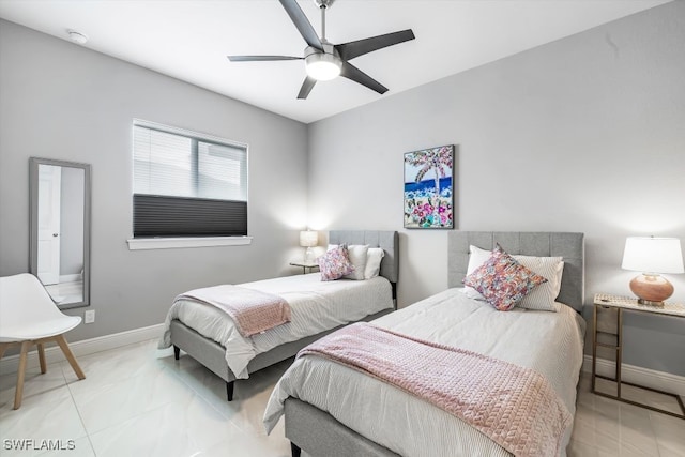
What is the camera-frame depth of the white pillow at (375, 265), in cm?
358.4
